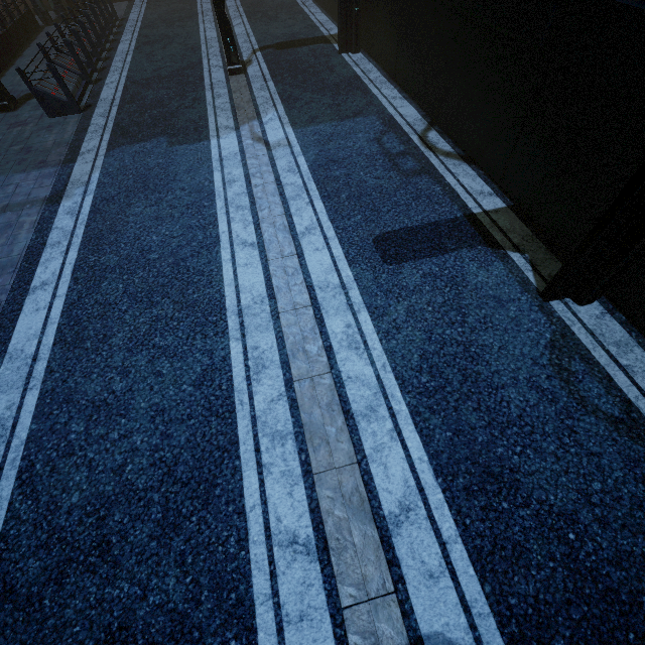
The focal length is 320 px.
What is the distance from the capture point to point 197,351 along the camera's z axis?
16.3 feet

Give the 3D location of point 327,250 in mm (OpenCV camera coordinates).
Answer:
(85, -1356, 6070)

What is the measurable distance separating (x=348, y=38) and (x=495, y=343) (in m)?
12.6

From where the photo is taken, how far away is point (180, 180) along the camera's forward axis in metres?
7.69

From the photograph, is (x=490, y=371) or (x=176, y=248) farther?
(x=176, y=248)

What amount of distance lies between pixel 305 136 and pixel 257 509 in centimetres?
859

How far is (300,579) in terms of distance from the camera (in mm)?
3332

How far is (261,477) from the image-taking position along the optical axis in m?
3.91

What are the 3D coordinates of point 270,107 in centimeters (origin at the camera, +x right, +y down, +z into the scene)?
(-156, -646, 969)

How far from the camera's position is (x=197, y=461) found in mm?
4055

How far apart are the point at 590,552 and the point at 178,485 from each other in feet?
14.9

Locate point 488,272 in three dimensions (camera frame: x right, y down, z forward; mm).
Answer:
(2847, -857, 5539)

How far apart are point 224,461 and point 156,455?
0.89 metres

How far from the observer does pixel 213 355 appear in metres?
4.91

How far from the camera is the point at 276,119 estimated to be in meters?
9.22

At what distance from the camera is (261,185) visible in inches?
289

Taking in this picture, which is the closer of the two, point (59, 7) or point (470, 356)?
point (470, 356)

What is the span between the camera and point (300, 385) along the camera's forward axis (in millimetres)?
4527

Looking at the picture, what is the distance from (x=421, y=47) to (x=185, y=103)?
281 inches

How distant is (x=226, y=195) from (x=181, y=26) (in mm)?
14196

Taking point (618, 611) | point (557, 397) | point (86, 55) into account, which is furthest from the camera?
point (86, 55)

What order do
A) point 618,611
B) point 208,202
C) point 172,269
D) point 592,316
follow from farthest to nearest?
point 208,202, point 172,269, point 592,316, point 618,611

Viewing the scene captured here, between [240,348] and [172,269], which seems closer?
[240,348]
